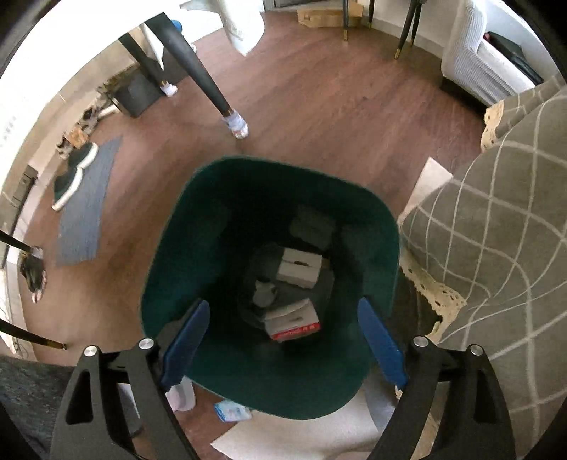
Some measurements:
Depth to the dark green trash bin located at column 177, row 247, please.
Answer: 220 millimeters.
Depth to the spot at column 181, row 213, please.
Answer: 213 millimeters.
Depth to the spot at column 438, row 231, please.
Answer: 158 millimeters.
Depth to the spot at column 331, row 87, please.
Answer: 627 millimeters.
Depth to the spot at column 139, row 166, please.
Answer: 611 millimeters.
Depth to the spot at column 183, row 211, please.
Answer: 215 millimeters.
